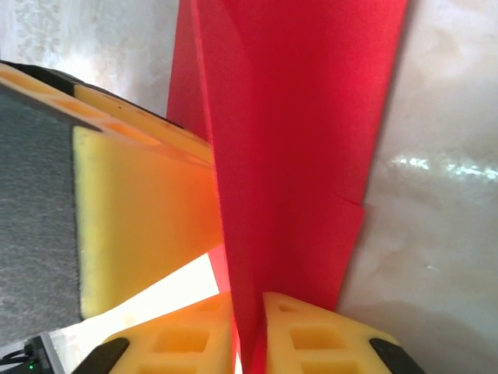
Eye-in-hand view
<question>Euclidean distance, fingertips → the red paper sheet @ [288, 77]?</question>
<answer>about 2.6 in</answer>
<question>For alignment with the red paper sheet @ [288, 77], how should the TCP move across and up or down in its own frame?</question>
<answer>0.4 in to the right / 2.5 in up</answer>
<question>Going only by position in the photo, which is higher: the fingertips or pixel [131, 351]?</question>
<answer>the fingertips</answer>
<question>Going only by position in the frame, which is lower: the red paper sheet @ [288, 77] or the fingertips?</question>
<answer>the fingertips</answer>
